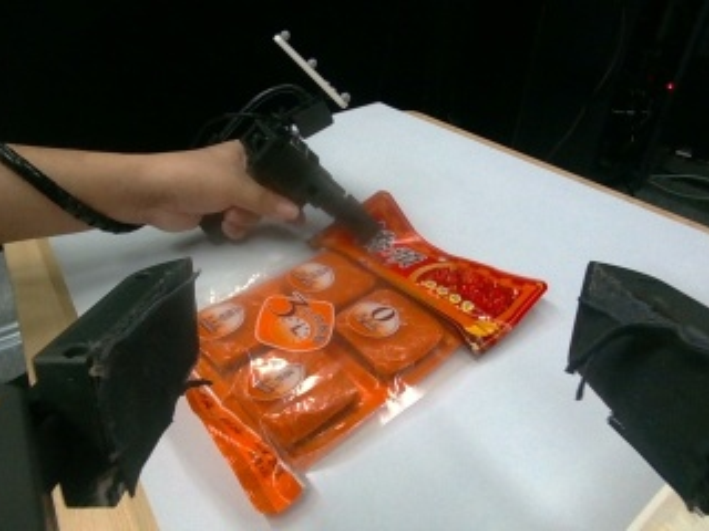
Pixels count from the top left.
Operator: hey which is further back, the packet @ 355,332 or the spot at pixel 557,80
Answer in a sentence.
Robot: Checking the packet @ 355,332 against the spot at pixel 557,80, the farther from the camera turns out to be the spot at pixel 557,80.
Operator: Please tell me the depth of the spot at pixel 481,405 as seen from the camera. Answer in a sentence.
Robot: The spot at pixel 481,405 has a depth from the camera of 29.7cm.
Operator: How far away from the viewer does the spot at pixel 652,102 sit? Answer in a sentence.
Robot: In camera coordinates, the spot at pixel 652,102 has a depth of 167.8cm.
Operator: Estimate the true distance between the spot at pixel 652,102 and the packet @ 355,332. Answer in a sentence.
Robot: The direct distance between the spot at pixel 652,102 and the packet @ 355,332 works out to 180.1cm.
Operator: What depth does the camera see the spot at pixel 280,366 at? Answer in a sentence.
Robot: From the lens, the spot at pixel 280,366 is about 29.3cm away.
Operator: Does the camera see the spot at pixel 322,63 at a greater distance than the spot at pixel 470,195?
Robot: Yes.
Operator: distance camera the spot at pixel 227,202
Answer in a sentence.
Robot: The spot at pixel 227,202 is at a depth of 38.5cm.
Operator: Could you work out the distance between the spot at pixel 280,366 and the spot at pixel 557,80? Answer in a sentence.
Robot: In the real scene, the spot at pixel 280,366 and the spot at pixel 557,80 are separated by 149.0cm, point to point.
